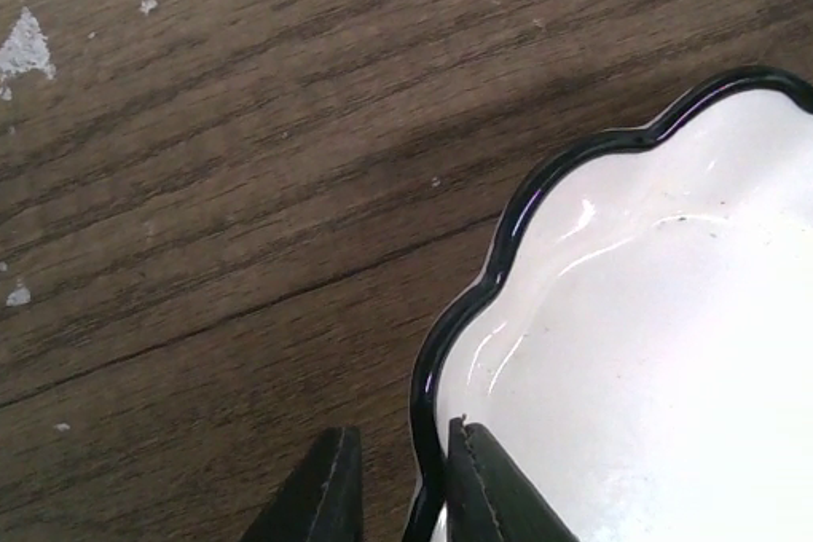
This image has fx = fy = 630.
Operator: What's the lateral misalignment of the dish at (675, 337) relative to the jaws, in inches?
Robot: 2.3 to the right
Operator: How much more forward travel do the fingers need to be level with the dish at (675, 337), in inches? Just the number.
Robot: 1.7
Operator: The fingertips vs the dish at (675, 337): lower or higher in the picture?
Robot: lower
